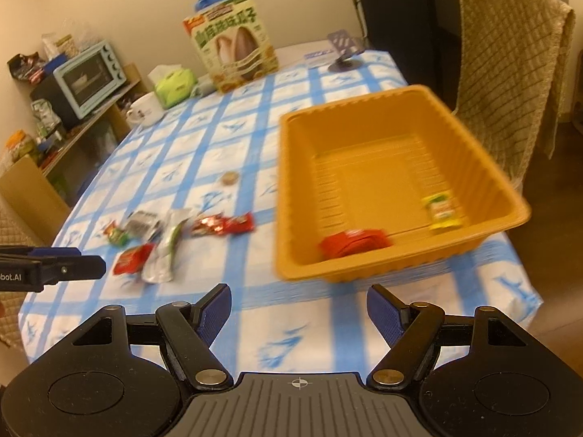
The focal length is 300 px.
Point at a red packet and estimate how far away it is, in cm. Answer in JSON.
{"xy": [352, 241], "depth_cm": 27.9}
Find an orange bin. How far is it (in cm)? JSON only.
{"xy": [361, 162], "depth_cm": 39.9}
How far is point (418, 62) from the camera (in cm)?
103.4
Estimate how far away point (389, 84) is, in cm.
55.0
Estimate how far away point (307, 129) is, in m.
0.419
